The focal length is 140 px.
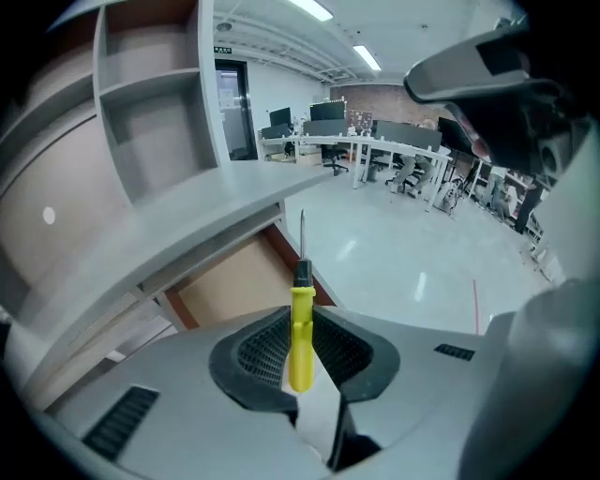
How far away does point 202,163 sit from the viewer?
0.422m

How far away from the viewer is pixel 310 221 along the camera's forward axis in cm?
161.2

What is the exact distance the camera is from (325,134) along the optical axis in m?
2.051

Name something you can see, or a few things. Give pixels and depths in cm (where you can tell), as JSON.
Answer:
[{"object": "yellow screwdriver", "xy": [300, 340], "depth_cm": 9.9}, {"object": "open drawer", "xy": [235, 282]}, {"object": "grey desk", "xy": [179, 230]}]

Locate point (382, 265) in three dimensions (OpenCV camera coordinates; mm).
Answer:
(714, 219, 1041)

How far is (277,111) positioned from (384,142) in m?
2.429

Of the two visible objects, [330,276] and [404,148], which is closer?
[330,276]

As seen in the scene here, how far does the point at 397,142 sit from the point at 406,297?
1.911 metres

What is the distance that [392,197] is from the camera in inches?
79.35

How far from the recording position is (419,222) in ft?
4.710

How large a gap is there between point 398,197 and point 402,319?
6.755ft

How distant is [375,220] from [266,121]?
149.74 inches

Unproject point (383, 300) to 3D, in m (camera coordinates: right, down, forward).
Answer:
(0.603, 0.420, 0.832)

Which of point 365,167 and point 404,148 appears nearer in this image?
point 404,148

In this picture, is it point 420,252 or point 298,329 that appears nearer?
point 298,329

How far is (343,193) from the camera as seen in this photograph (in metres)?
2.175

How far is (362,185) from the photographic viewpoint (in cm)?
246.2

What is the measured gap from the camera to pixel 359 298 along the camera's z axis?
2.854ft
